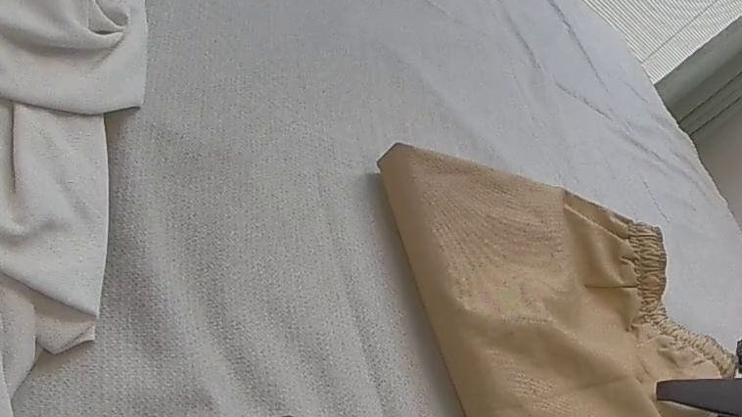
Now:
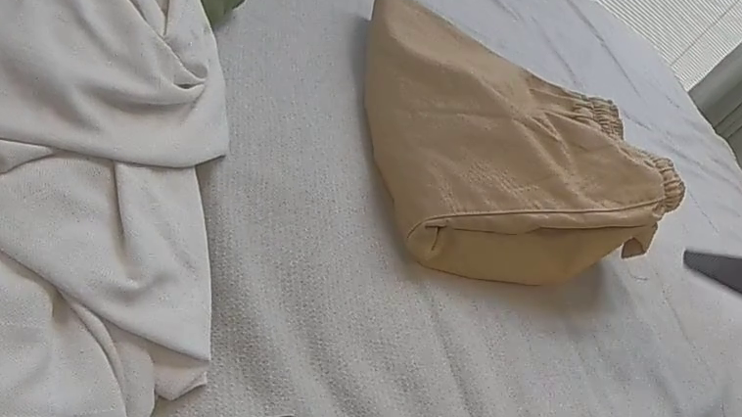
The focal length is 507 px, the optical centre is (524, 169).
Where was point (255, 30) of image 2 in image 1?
out of view
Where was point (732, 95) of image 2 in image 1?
[699, 90]
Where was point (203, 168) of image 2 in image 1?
[112, 118]
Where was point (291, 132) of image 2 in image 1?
[215, 89]
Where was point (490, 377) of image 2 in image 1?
[405, 355]
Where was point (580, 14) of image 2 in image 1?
out of view
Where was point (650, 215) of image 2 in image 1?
moved
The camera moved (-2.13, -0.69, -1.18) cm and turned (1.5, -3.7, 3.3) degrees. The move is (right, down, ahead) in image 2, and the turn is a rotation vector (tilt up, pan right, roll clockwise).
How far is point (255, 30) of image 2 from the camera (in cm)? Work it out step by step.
Match in image 1: out of view, so can't triangulate
Depth by eye ≈ 29.7 cm
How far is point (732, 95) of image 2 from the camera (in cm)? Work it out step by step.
Match in image 1: (699, 90)
Lens distortion: too large to triangulate
Depth by eye ≈ 188.2 cm
